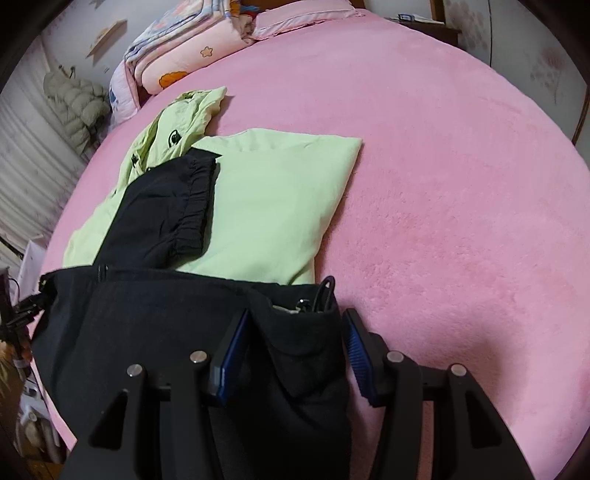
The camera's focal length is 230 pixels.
Q: From this vantage point, how far off is the black sleeve @ x=170, y=206?
A: 7.9 in
Q: What's the distance to the surface at x=239, y=214 from the camera position?
A: 6.7 in
Q: Which would the camera see as farther away: the surface at x=486, y=226 or the surface at x=357, y=438?
A: the surface at x=486, y=226
